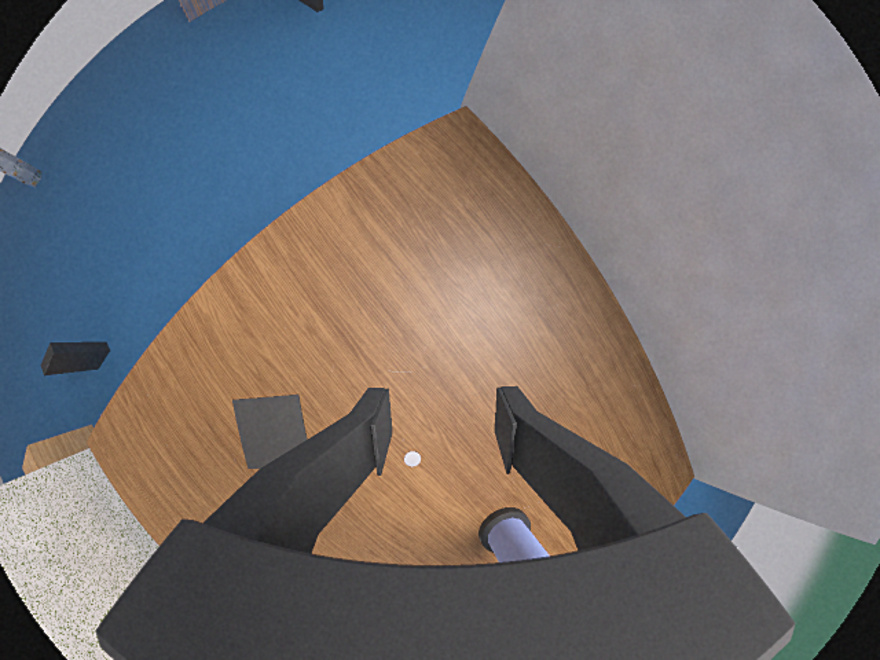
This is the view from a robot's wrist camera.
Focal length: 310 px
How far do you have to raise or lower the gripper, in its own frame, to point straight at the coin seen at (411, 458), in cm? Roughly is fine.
21 cm down
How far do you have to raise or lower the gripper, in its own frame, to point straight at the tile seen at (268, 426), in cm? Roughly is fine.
16 cm down
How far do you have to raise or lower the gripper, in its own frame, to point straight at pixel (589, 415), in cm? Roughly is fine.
19 cm down
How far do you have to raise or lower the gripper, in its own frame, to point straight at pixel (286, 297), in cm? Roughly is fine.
2 cm up
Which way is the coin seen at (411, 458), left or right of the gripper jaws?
left
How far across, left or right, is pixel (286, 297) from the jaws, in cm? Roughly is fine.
22 cm left
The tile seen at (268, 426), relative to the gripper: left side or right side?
left
